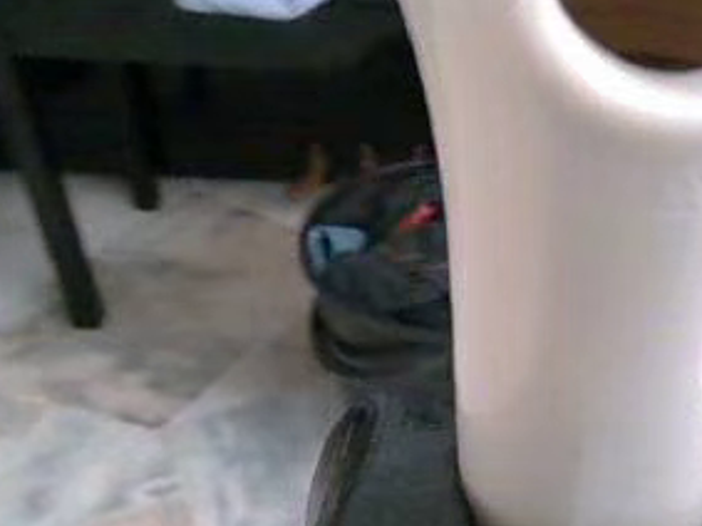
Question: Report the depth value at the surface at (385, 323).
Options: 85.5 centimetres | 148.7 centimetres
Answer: 85.5 centimetres

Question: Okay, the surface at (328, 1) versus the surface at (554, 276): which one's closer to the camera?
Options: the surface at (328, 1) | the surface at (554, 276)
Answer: the surface at (554, 276)

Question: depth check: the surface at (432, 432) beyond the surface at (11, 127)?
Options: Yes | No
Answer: No

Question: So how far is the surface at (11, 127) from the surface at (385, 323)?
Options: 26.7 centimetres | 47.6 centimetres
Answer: 47.6 centimetres

